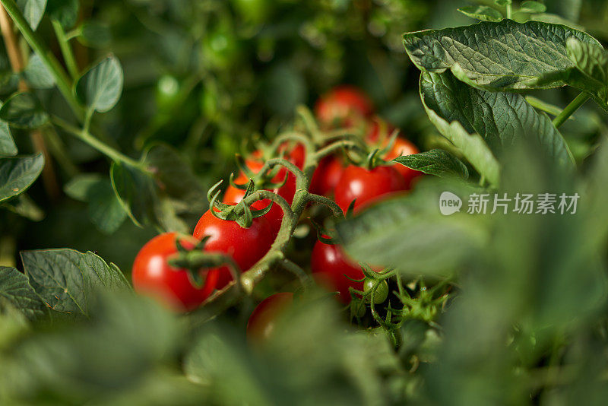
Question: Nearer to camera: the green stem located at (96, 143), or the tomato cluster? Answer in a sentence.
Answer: Of the green stem located at (96, 143) and the tomato cluster, nearest the camera position is the tomato cluster.

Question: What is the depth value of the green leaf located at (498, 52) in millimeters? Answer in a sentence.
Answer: In camera coordinates, the green leaf located at (498, 52) has a depth of 214 mm.

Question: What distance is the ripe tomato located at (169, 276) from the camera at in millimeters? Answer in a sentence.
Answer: The range from the camera to the ripe tomato located at (169, 276) is 200 mm.

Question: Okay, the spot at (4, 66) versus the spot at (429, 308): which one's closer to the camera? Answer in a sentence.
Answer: Comparing how far the spot at (4, 66) and the spot at (429, 308) are from the camera, the nearer is the spot at (429, 308).

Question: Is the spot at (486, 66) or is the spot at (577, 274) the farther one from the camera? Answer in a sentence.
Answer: For the spot at (486, 66) versus the spot at (577, 274), the deeper object is the spot at (486, 66).

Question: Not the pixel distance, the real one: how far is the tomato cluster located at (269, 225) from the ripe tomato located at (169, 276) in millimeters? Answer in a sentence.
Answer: Taking depth into account, the tomato cluster located at (269, 225) and the ripe tomato located at (169, 276) are 39 mm apart.

